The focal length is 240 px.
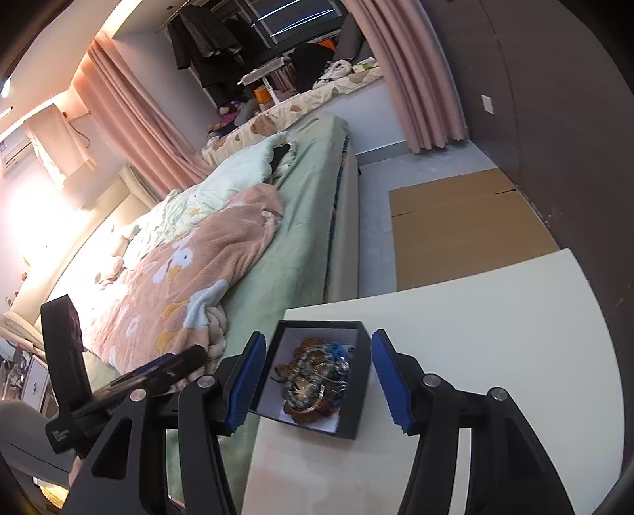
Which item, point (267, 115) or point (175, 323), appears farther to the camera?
point (267, 115)

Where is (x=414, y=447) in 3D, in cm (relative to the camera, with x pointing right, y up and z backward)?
(9.5, -17.2, -17.8)

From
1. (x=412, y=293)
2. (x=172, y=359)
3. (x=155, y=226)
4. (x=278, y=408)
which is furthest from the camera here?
(x=155, y=226)

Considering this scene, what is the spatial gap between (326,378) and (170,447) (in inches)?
12.76

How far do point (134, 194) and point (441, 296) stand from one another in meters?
2.66

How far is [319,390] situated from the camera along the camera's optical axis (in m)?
0.23

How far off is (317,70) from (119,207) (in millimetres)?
2124

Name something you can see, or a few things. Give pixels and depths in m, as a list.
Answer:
- box [358, 396]: 0.222 m

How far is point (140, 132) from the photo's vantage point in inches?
54.70

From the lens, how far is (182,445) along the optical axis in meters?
0.05

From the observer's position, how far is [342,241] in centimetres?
75.8

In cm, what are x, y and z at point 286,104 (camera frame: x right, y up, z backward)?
(-20.8, 113.7, -137.3)

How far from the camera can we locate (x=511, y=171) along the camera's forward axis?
84.3cm

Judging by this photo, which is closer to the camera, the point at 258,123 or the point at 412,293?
the point at 412,293

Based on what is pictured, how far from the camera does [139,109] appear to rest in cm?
123.7

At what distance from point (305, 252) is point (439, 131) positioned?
1341 millimetres

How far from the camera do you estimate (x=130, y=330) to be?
18.41 inches

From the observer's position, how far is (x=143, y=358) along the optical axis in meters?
0.36
